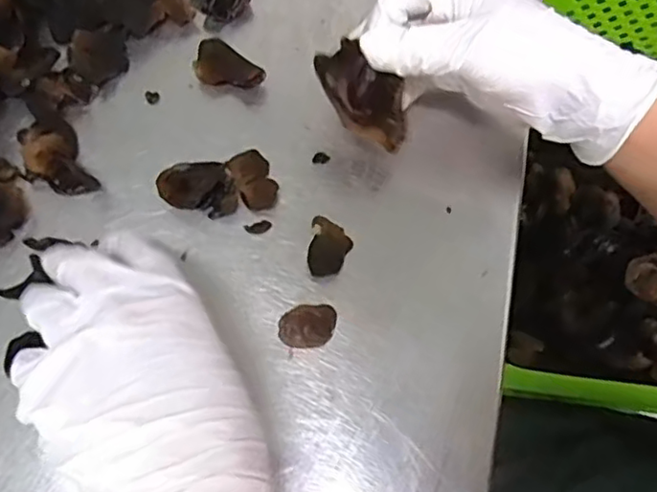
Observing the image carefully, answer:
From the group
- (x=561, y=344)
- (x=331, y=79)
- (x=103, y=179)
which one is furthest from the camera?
(x=561, y=344)

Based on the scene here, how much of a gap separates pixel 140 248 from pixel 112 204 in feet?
0.290

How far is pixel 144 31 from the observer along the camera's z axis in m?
0.410

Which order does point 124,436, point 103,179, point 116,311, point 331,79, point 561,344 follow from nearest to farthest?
1. point 124,436
2. point 116,311
3. point 331,79
4. point 103,179
5. point 561,344

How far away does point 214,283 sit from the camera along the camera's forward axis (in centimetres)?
36.2

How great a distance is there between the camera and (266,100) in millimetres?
404

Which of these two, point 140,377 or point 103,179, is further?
point 103,179

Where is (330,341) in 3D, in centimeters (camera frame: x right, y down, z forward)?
(0.1, 5.3, 35.3)

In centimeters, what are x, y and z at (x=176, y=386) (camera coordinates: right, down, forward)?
(-5.6, 5.2, 23.5)

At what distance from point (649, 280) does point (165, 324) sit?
42.7 centimetres

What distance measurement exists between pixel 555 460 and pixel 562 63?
230 millimetres

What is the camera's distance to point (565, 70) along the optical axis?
320 mm

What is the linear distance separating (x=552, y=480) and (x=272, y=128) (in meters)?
0.269

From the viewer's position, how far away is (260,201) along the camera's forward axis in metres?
0.377

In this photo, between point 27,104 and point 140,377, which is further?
point 27,104

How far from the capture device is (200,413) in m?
0.230

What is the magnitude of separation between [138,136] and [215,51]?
0.234 ft

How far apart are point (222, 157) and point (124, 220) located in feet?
0.224

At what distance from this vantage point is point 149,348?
0.244m

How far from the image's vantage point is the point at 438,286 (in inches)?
14.63

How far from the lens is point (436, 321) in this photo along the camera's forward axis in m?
0.365

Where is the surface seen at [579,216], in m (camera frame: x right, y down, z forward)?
(0.216, -0.025, 0.547)

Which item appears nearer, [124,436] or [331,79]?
[124,436]
